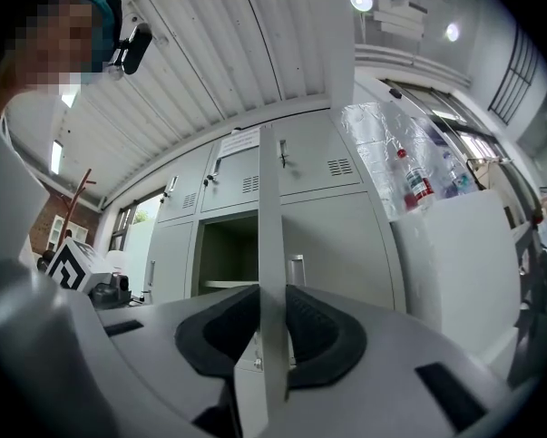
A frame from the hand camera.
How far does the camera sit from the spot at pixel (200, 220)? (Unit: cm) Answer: Close to 46.3 centimetres.
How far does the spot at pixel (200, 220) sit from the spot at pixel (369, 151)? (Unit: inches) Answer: ~25.6 inches
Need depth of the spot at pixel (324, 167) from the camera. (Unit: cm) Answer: Depth: 40.4 centimetres.
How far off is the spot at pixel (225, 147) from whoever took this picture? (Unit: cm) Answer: Roughly 59.3 centimetres.
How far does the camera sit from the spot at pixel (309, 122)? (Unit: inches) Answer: It's about 20.0 inches away.
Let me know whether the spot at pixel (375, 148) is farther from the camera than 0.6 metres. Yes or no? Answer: no
